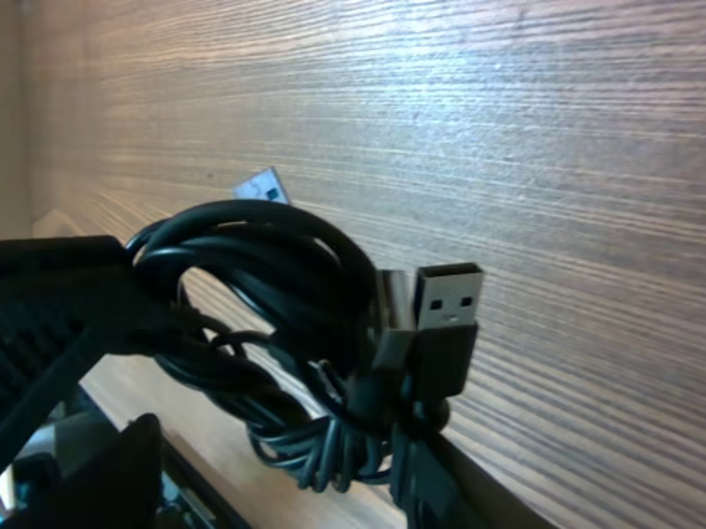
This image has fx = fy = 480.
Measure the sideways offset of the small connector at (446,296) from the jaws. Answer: right: 28 mm
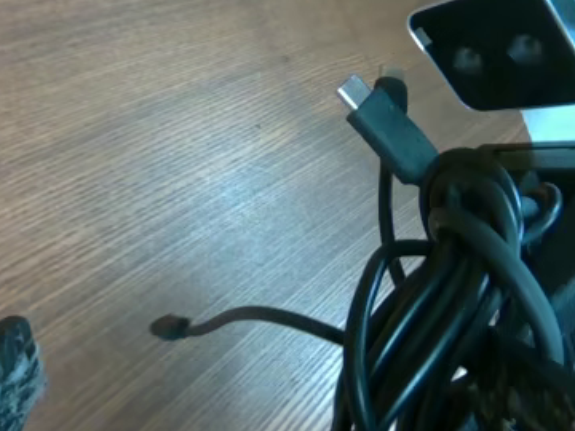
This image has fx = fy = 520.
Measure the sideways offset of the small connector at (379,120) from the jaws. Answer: right: 30 mm
